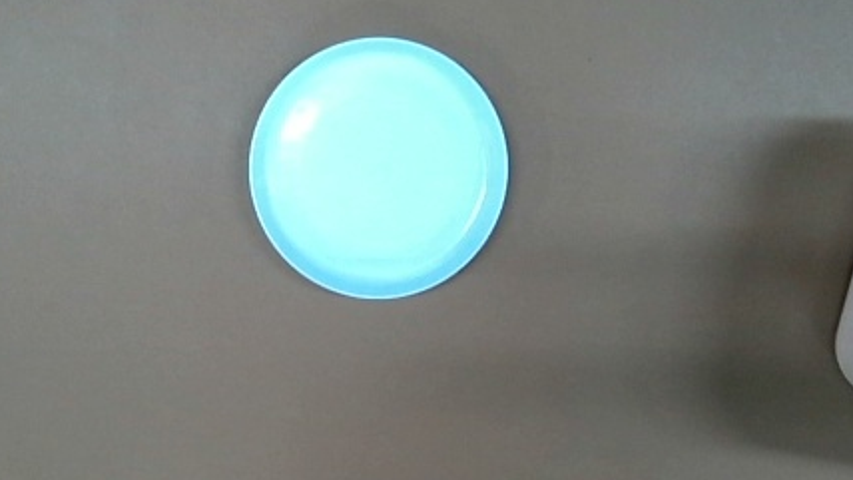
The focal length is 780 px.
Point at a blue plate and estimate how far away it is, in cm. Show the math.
Position in the image: (381, 146)
Edges: (378, 38), (378, 297)
Size in the image = 297 − 38 = 259 px
Physical size ≈ 18.5 cm
Distance from the camera = focal length × physical size / size in the image = 780 × 18.5 / 259 = 55.7 cm
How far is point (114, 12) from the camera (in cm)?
55.8
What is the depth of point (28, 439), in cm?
61.6
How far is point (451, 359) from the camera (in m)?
0.598
